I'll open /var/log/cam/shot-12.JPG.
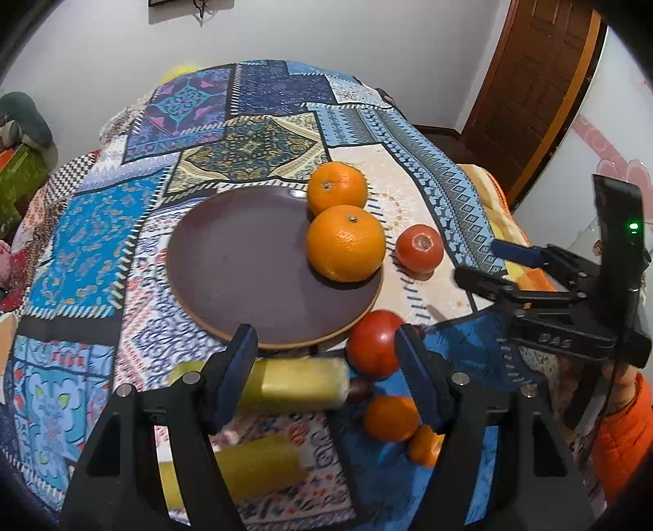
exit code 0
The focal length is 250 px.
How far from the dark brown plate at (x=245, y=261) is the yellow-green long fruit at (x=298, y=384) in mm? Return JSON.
{"estimate_mm": 122}
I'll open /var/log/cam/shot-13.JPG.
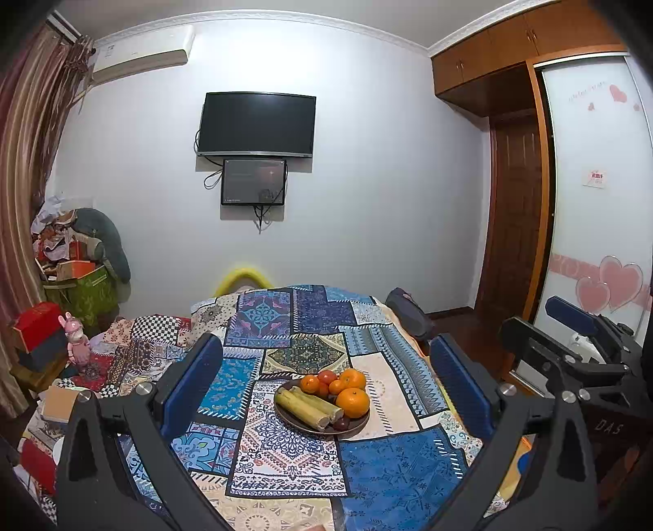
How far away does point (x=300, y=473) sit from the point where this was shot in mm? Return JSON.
{"estimate_mm": 279}
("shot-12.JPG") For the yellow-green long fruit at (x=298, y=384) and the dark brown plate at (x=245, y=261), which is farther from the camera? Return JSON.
{"estimate": "dark brown plate"}
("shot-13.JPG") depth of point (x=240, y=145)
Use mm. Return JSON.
{"estimate_mm": 1337}
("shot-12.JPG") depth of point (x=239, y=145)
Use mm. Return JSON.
{"estimate_mm": 343}
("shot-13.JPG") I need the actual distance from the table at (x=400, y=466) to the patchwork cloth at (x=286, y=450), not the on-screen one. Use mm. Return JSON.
{"estimate_mm": 192}
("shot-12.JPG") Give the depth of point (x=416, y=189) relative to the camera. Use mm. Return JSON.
{"estimate_mm": 290}
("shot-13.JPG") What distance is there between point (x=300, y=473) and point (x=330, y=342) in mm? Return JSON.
{"estimate_mm": 450}
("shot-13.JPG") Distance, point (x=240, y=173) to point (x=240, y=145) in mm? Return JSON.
{"estimate_mm": 181}
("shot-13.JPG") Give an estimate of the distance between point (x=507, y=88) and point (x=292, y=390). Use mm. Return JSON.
{"estimate_mm": 2199}
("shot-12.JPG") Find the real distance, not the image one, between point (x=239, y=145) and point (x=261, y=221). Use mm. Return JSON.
{"estimate_mm": 185}
